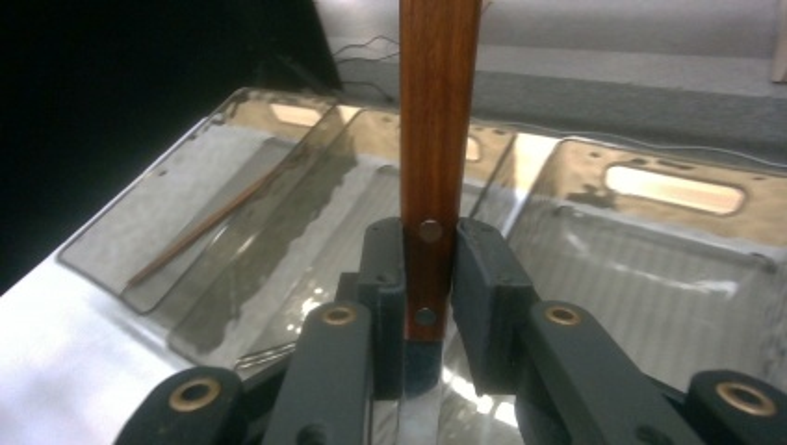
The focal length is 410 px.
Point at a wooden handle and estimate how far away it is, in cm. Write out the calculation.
Pixel: (424, 221)
Edges: (401, 170), (463, 170)
Apparent size = 463 - 401 = 62 px
Physical size ≈ 1.3 cm
Depth = focal length × physical size / apparent size = 410 × 1.3 / 62 = 8.6 cm
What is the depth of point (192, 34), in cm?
119.9
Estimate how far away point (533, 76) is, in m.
1.61
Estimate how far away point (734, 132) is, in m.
1.28
